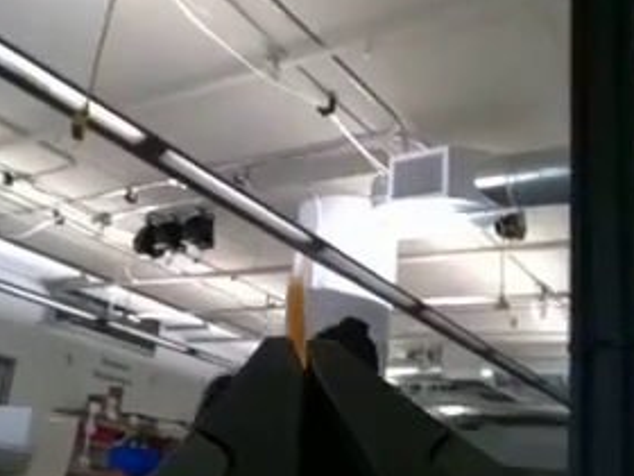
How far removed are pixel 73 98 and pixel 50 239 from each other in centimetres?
295.5

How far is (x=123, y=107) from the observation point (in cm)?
378.9

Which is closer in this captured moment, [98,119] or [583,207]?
[583,207]

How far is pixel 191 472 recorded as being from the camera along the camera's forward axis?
0.213 ft

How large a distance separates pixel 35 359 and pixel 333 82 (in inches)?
113.65

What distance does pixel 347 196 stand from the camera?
4281 mm

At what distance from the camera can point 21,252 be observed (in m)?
5.06

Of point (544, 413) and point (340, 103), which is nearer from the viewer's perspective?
point (340, 103)

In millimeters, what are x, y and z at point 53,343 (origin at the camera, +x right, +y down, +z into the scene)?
(-1848, 736, 4974)

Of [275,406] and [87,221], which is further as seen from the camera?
[87,221]

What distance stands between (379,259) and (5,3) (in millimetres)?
2255

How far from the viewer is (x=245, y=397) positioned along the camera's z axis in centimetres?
8.3

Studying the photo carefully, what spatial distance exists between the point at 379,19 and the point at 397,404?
318.4 cm

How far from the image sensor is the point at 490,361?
5.05 meters

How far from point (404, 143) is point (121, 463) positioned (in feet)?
6.99

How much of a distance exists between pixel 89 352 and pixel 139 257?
2.519 ft

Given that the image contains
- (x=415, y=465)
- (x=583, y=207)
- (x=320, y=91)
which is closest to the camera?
(x=415, y=465)

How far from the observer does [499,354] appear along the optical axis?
5.08 meters

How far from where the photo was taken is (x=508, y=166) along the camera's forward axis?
367.3cm

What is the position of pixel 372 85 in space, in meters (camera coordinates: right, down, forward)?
(0.248, -0.717, 3.520)

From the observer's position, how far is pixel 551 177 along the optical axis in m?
3.55

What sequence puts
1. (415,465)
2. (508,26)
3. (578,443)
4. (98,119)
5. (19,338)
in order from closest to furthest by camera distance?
(415,465), (578,443), (98,119), (508,26), (19,338)

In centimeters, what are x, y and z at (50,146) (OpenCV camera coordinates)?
(-157.6, -54.3, 421.3)
